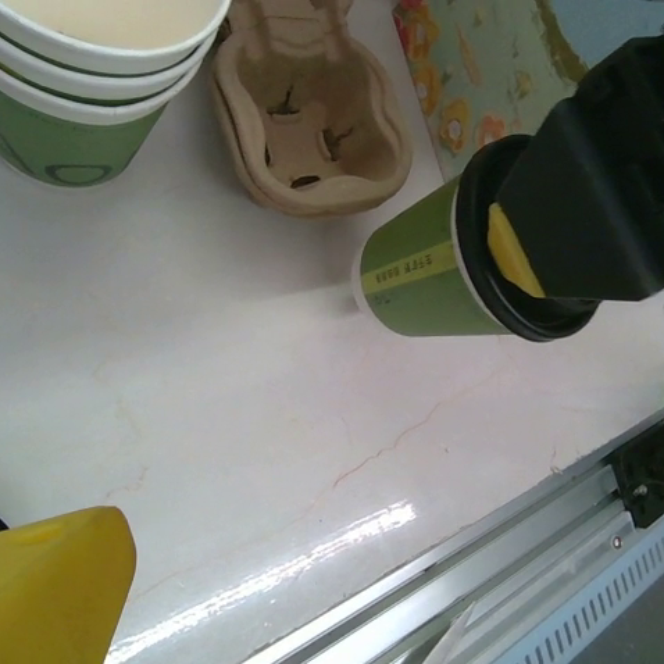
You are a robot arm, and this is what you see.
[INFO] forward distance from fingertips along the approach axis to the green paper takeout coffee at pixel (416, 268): 16.4 centimeters.
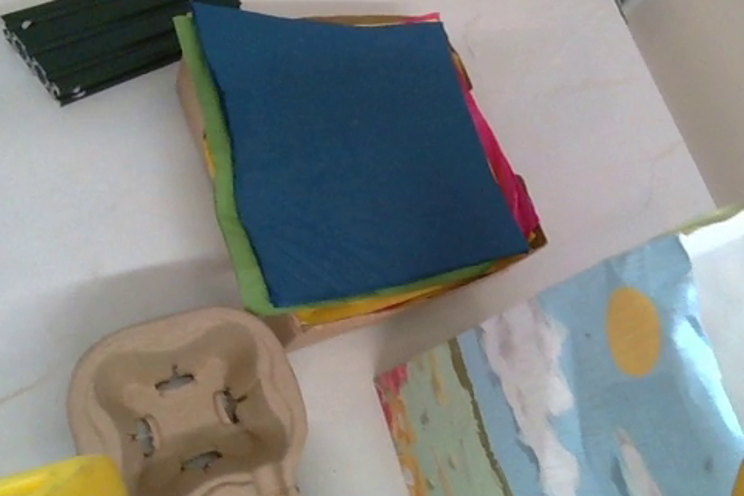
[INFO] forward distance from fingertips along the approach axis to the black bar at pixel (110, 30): 35.8 centimeters.
